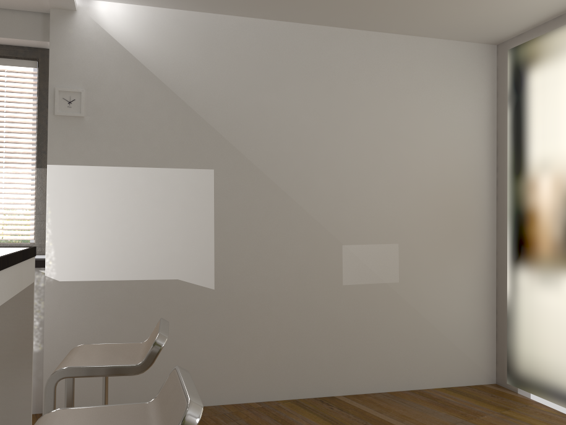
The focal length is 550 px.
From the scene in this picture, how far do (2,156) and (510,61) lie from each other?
12.6 ft

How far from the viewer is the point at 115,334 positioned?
364 cm

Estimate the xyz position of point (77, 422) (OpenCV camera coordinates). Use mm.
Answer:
(-552, 562, 1461)

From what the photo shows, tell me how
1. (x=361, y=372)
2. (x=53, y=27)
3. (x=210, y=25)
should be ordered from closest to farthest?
(x=53, y=27) → (x=210, y=25) → (x=361, y=372)

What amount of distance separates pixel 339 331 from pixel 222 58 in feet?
7.11

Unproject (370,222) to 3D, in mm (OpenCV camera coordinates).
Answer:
(662, 78, 4185)

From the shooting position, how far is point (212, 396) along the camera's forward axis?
12.5 ft

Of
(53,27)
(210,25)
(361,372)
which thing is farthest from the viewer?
(361,372)

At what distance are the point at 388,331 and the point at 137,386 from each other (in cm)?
188

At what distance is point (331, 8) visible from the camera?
3767 millimetres

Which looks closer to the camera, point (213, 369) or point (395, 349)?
point (213, 369)

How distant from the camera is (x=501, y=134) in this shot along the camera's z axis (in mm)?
4460

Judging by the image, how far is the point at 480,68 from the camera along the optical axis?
4.48m

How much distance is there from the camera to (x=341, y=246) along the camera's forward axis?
4.11 m

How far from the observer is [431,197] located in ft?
14.2

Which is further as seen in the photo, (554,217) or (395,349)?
(395,349)

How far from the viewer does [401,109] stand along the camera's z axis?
4.27 metres

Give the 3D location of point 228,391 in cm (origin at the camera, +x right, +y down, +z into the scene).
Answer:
(-38, 126, 386)

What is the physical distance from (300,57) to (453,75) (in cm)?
128

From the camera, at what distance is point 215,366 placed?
3.83 m

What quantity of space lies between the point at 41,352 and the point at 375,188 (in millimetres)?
2631

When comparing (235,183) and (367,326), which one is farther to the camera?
(367,326)

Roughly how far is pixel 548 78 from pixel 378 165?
1327 mm
